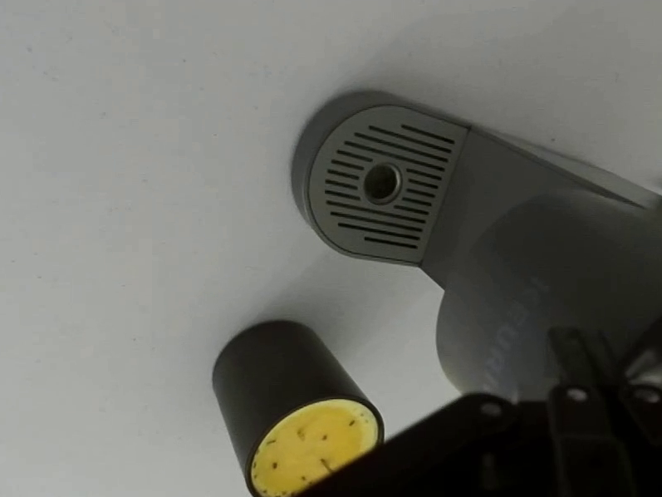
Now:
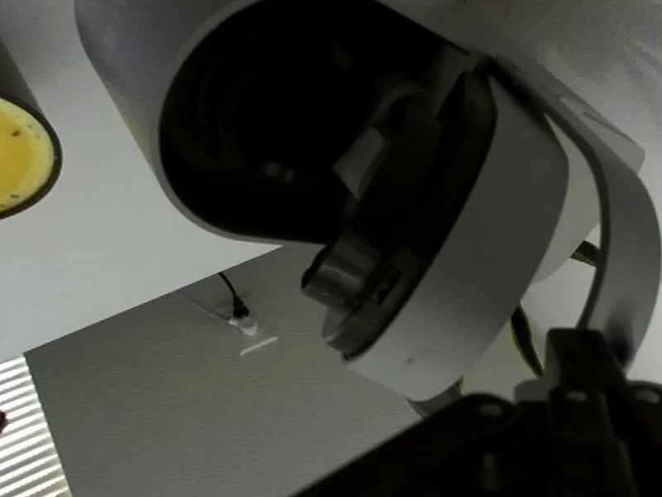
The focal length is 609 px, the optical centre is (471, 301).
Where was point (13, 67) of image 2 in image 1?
[337, 362]
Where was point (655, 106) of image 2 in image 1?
out of view
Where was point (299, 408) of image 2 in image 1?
out of view
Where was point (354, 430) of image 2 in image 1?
out of view
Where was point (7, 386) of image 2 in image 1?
out of view
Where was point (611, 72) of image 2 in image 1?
out of view
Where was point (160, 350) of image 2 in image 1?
out of view
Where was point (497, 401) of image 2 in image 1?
on the gripper
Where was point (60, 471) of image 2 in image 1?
out of view
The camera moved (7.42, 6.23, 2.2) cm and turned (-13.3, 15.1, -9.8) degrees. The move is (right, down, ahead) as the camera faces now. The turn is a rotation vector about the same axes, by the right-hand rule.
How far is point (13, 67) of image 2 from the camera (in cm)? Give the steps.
Match in image 1: (337, 362)
Lens distortion: small
Without the rotation = (337, 362) rotated by (13.3, -15.1, 9.8) degrees = (155, 177)
Disparity in x = 155 - 13 = 142 px
Pixels from centre = 155 - 471 = -316 px
Depth = (focal length × move right - pixels from centre × move ahead) / disparity = (609 × 7.42 - (-316) × 2.2) / 142 = (4518.78 - (-695.2)) / 142 = 5213.98 / 142 = 36.7 cm
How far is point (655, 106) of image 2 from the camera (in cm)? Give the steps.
Match in image 1: out of view, so can't triangulate
Depth ≈ 69.2 cm
